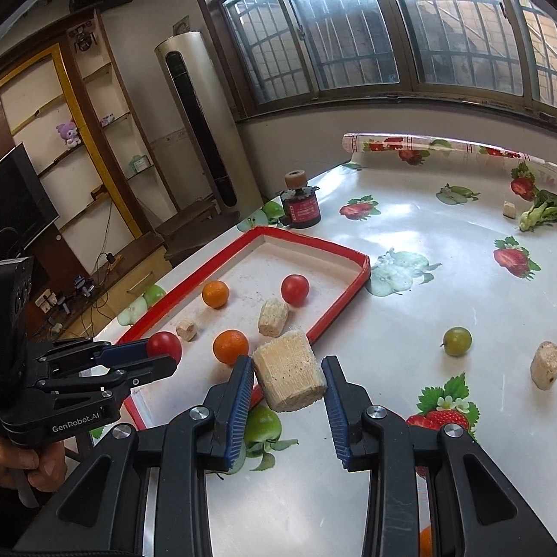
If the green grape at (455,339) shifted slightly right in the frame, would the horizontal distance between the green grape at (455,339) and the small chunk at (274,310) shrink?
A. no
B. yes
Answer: A. no
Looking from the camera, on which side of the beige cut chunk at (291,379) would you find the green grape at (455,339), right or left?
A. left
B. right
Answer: B. right
